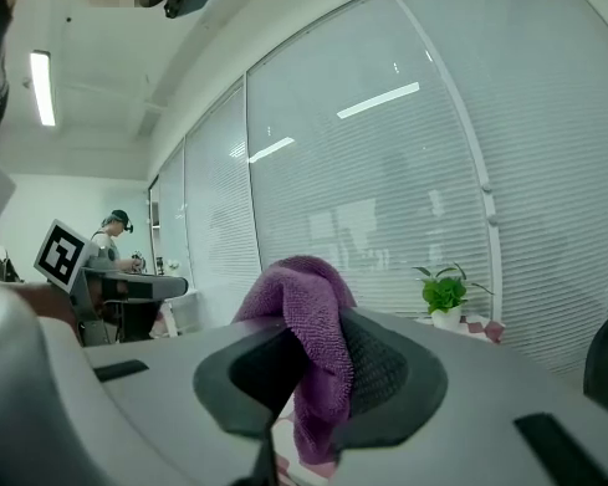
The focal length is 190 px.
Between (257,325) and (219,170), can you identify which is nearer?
(257,325)

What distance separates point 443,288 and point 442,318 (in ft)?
0.308

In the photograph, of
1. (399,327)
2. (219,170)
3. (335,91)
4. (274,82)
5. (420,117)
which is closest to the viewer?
(399,327)

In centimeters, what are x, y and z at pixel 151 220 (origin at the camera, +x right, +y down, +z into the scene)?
(-227.2, -25.9, 240.5)

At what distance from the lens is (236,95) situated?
45.84 inches

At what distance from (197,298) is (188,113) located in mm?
1907

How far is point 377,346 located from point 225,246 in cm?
140.2

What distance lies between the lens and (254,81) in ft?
3.379

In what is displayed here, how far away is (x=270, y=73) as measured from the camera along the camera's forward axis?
939 millimetres

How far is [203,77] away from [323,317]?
2.393 metres

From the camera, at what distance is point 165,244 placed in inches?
87.70

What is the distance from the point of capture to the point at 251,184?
3.623ft

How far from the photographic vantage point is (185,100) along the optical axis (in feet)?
5.249

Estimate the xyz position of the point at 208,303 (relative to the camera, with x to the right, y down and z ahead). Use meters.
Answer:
(-0.869, 0.565, 1.633)

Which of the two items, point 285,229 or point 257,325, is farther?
point 285,229

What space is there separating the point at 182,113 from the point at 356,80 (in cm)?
204.6

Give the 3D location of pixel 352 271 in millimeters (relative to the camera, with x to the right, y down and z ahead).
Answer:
(207, 127, 796)

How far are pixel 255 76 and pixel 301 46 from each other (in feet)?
1.343

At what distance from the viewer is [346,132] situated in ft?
2.361

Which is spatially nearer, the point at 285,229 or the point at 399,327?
the point at 399,327

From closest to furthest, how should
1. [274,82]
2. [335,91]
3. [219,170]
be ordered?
[335,91] → [274,82] → [219,170]

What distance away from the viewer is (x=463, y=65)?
372mm

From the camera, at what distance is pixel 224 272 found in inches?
54.68
